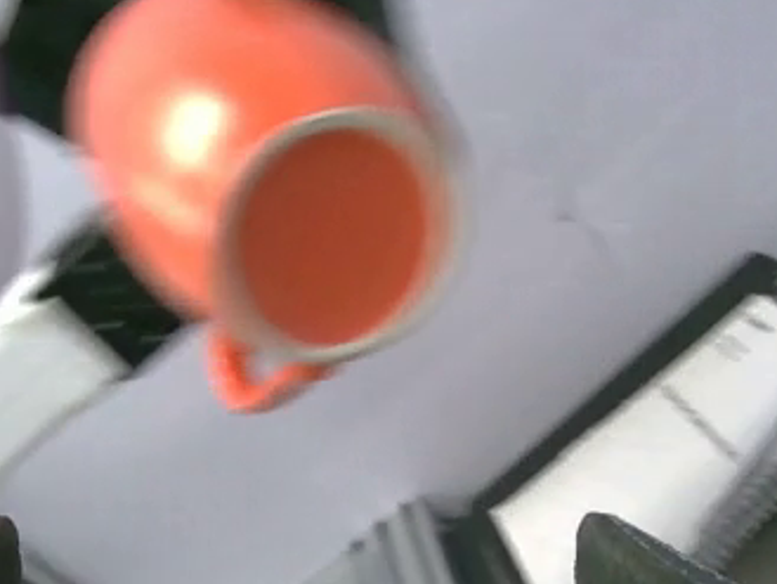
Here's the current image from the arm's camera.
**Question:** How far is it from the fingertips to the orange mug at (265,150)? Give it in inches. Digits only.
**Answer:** 3

